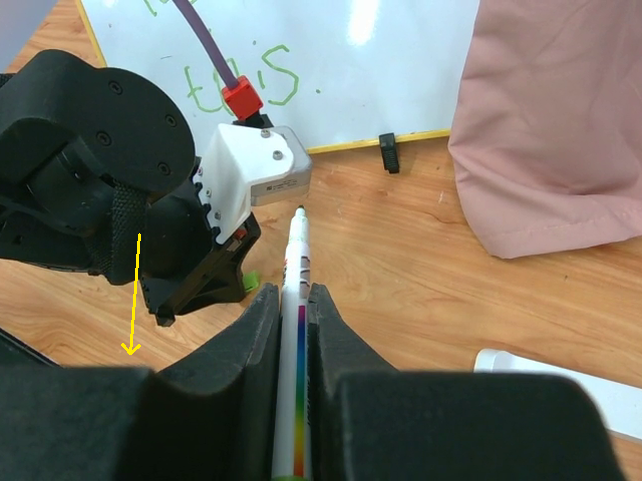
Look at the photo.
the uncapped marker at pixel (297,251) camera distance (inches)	6.5
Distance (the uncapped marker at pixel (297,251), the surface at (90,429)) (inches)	5.3
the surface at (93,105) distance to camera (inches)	6.4
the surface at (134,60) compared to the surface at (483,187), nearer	surface at (483,187)
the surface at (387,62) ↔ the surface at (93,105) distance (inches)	9.5
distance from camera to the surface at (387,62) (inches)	13.4
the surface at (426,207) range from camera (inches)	14.5
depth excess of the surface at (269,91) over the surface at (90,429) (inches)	13.5
